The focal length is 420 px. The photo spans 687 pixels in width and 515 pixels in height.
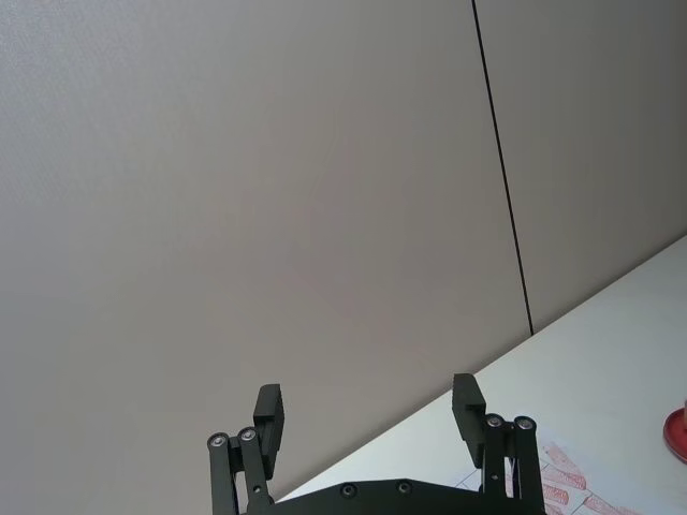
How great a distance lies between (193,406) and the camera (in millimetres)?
347

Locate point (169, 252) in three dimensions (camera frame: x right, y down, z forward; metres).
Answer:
(-0.136, 0.001, 0.325)

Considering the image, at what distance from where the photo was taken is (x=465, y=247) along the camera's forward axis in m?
0.459

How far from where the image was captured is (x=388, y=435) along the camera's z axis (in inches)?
16.77

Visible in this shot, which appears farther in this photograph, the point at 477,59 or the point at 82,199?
the point at 477,59

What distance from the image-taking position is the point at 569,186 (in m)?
0.522

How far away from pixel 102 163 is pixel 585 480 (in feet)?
1.422

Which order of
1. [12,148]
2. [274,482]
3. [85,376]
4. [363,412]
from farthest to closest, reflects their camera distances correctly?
[363,412], [274,482], [85,376], [12,148]

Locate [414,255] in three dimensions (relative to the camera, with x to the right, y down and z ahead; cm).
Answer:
(7.1, 0.5, 43.1)

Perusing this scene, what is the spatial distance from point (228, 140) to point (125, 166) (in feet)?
0.256

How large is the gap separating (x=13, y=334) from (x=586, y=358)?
1.708ft

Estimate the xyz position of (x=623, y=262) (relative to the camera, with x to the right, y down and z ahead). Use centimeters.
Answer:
(39.4, 1.6, 59.5)

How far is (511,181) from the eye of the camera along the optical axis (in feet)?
1.571

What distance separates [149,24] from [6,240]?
17.9cm

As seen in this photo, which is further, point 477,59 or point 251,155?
point 477,59

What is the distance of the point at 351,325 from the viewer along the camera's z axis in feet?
1.336

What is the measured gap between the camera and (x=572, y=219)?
0.533 metres

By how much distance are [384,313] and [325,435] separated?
5.13 inches

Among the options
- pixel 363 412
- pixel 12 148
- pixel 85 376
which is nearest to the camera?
pixel 12 148

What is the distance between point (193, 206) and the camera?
0.330 meters

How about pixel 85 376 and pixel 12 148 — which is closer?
pixel 12 148

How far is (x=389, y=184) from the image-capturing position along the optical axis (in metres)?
0.407

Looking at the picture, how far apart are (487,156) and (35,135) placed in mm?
403
